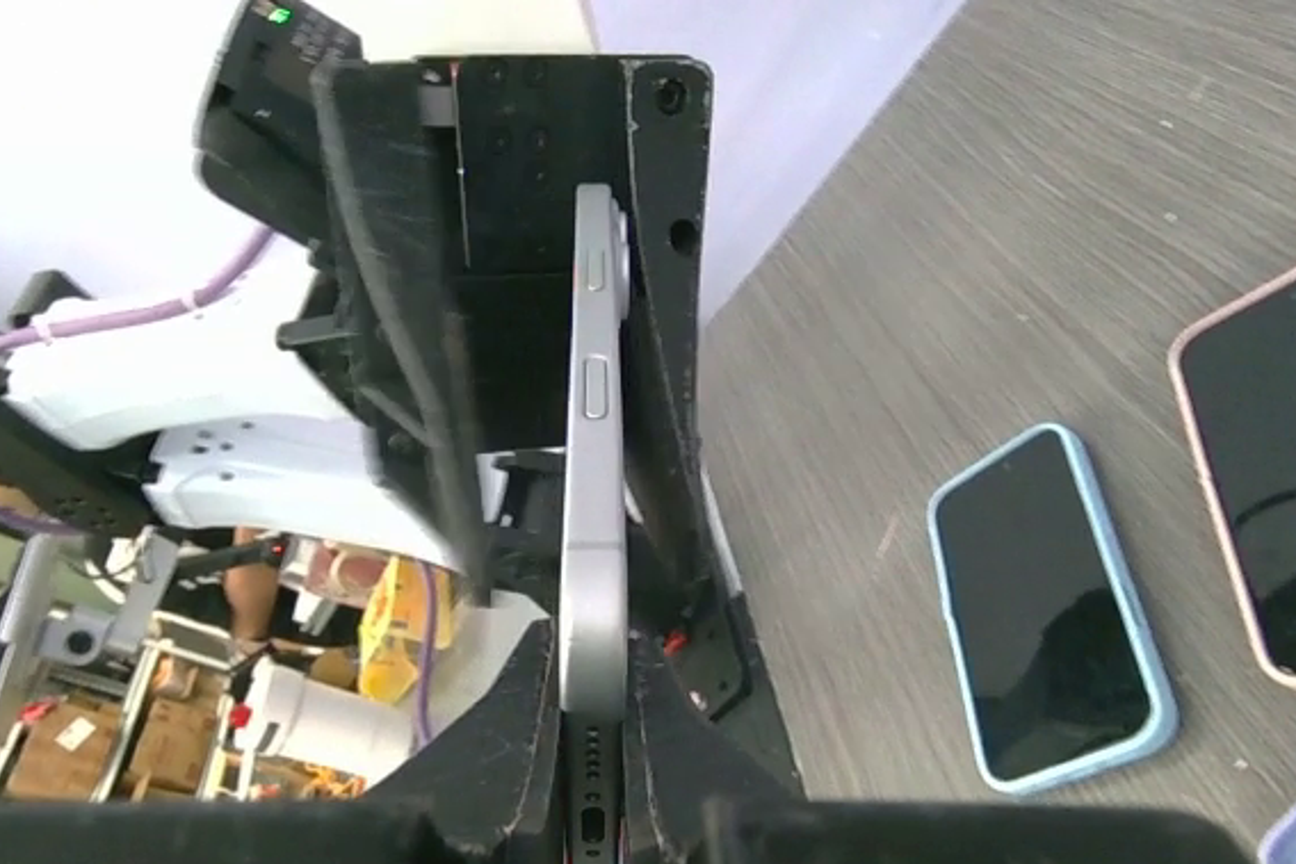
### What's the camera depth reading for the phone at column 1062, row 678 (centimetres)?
About 33.5 centimetres from the camera.

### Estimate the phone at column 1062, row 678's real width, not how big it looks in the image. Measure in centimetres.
About 7.6 centimetres.

